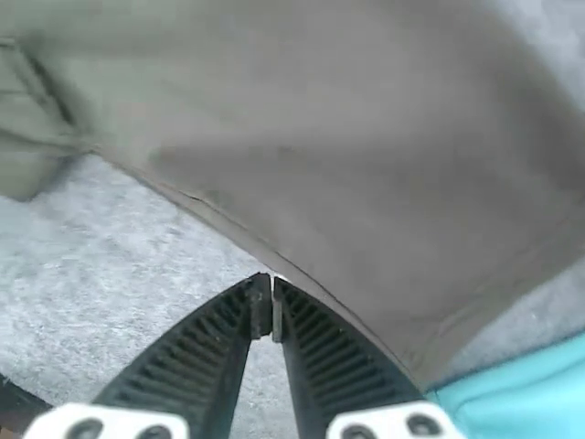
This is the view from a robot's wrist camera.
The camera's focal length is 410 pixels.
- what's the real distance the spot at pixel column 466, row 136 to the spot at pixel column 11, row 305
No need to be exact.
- Just about 256 millimeters.
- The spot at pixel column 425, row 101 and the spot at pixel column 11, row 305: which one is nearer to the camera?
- The spot at pixel column 425, row 101 is closer to the camera.
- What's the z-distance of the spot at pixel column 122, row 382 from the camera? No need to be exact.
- Approximately 83 millimeters.
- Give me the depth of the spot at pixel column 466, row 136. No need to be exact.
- The depth is 186 millimeters.
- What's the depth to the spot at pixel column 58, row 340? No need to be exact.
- The spot at pixel column 58, row 340 sits about 242 millimeters away.
